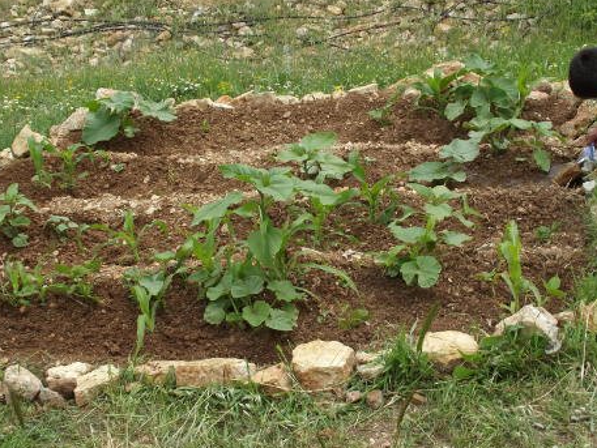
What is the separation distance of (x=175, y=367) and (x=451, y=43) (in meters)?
5.30

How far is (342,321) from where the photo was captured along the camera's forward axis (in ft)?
9.19

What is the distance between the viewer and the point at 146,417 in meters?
2.45

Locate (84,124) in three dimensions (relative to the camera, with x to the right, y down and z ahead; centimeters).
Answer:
(-157, -73, 472)

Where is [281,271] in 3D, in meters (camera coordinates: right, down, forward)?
(-0.08, 0.22, 2.94)

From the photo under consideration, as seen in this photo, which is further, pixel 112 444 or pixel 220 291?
pixel 220 291

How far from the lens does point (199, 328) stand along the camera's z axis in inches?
114

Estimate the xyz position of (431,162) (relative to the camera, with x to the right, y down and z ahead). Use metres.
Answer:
(0.77, -0.36, 3.65)

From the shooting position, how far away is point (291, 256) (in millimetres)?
3134

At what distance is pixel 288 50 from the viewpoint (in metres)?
6.87

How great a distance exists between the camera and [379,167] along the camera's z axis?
3.89m

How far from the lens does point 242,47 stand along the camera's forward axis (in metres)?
7.60

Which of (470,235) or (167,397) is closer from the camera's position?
(167,397)

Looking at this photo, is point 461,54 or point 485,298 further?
point 461,54

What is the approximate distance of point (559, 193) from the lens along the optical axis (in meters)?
3.51

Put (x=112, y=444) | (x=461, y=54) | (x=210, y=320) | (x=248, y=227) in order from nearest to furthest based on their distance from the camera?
(x=112, y=444) < (x=210, y=320) < (x=248, y=227) < (x=461, y=54)

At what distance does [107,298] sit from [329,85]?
299 cm

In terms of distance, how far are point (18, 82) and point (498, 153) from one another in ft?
15.2

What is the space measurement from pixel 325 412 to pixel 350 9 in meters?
7.21

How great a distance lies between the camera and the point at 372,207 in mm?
3415

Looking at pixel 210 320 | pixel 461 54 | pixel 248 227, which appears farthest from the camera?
pixel 461 54

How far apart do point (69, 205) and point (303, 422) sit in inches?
83.5

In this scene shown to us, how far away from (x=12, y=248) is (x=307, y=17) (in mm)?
5181
